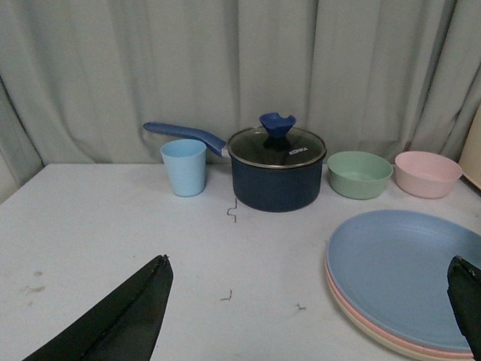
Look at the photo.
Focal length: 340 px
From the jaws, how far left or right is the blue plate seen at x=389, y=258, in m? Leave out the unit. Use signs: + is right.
0.150
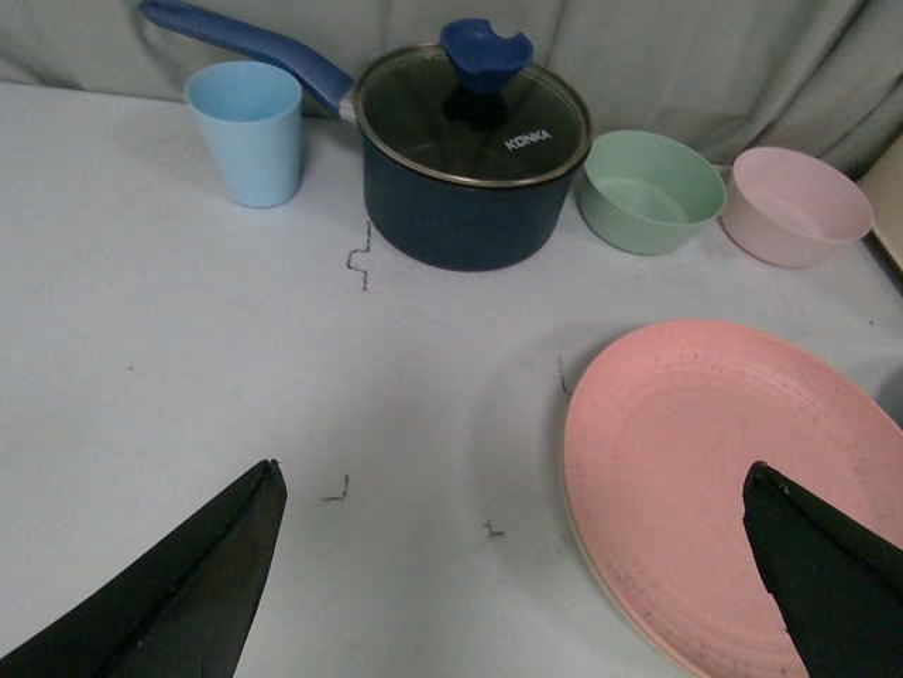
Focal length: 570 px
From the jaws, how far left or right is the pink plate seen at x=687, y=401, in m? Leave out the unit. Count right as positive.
0.145
